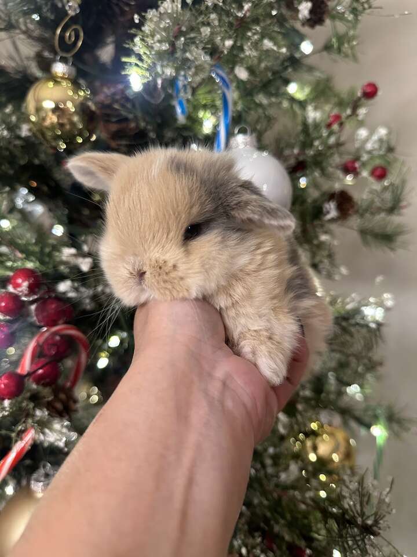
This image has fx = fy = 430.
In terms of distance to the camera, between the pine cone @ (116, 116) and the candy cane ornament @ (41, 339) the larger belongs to the pine cone.
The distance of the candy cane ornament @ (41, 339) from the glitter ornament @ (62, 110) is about 16 centimeters.
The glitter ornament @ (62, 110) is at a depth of 29 centimeters.
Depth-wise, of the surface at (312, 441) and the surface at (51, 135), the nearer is the surface at (51, 135).
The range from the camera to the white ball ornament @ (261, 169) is 31 centimeters.
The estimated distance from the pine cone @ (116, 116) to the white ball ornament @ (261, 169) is 12 centimeters.
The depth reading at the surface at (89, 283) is 31 centimeters.
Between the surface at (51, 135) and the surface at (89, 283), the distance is 11 centimeters.
